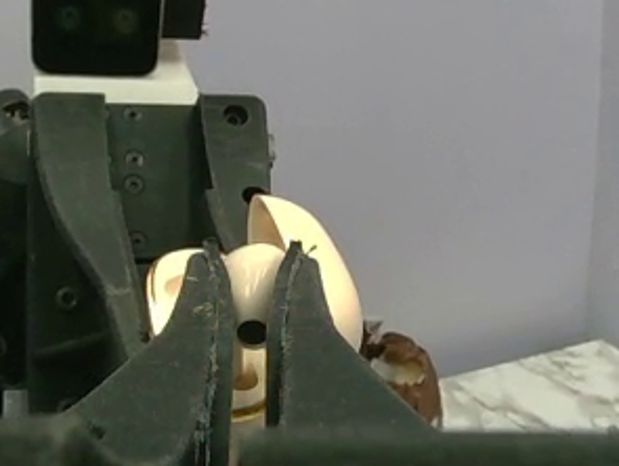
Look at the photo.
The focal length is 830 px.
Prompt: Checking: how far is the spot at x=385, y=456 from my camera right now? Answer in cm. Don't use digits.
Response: three centimetres

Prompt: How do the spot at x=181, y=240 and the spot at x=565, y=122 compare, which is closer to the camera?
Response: the spot at x=181, y=240

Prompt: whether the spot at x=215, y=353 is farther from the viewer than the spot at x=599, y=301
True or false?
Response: false

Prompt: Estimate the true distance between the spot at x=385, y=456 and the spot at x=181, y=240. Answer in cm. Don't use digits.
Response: twenty centimetres

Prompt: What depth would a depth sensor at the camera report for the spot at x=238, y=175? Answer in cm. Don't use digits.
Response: twenty-four centimetres

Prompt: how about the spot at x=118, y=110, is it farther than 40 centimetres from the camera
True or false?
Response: false

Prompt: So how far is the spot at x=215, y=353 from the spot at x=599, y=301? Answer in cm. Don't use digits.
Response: one hundred centimetres

